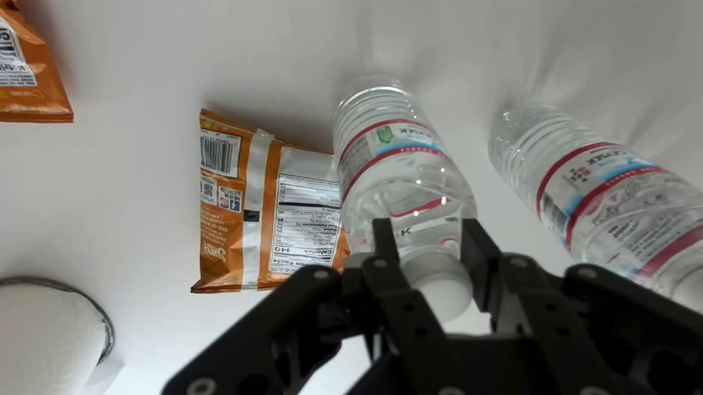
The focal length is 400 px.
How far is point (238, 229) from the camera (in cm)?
31.8
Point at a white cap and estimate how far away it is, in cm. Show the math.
Pixel: (435, 273)
Edges: (420, 255), (464, 310)
Size in the image = √((464 − 420)² + (310 − 255)²) = 70 px
True size ≈ 2.6 cm
Depth = focal length × true size ÷ size in the image = 400 × 2.6 ÷ 70 = 14.9 cm
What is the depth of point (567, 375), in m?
0.073
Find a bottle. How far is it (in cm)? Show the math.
Pixel: (403, 185)
Edges: (342, 205), (471, 191)
Size in the image = √((471 − 342)² + (205 − 191)²) = 130 px
True size ≈ 6.3 cm
Depth = focal length × true size ÷ size in the image = 400 × 6.3 ÷ 130 = 19.4 cm
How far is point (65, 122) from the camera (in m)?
0.289
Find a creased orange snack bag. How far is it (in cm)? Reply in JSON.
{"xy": [272, 232], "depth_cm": 32.2}
